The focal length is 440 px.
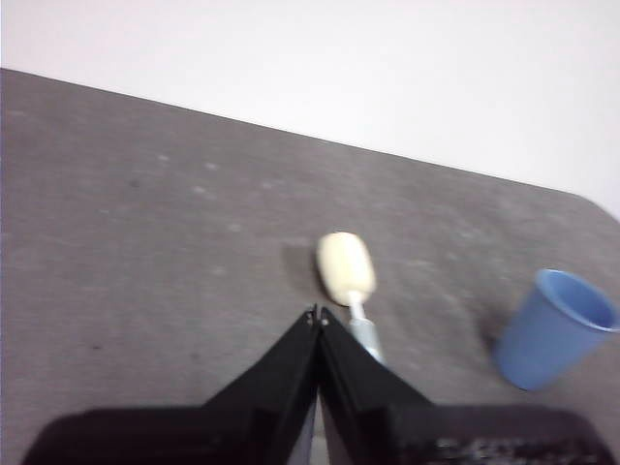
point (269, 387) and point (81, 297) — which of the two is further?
point (81, 297)

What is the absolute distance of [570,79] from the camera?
0.848 metres

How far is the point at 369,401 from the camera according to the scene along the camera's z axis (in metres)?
0.079

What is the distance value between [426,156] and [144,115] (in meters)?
0.530

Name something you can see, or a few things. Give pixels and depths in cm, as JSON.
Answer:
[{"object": "cup", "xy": [554, 328], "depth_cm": 40.5}, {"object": "brush", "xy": [348, 272], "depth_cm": 44.6}]

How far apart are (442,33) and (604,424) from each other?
0.616 m

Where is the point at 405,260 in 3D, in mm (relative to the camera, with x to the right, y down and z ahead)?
(116, 35, 577)

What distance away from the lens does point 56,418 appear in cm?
27.9

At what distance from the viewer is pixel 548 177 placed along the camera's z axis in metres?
0.977

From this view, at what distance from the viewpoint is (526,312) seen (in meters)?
0.435

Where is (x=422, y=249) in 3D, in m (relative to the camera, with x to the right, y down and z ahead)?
(0.147, 0.023, 0.614)

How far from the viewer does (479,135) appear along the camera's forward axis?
0.883 metres

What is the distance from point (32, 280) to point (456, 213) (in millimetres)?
616

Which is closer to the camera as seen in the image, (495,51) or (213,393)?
(213,393)

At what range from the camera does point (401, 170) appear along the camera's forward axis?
0.838 m

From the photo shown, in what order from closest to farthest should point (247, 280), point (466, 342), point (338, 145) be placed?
point (247, 280) < point (466, 342) < point (338, 145)

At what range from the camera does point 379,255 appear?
56.6 centimetres

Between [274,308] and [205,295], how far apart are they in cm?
6.6
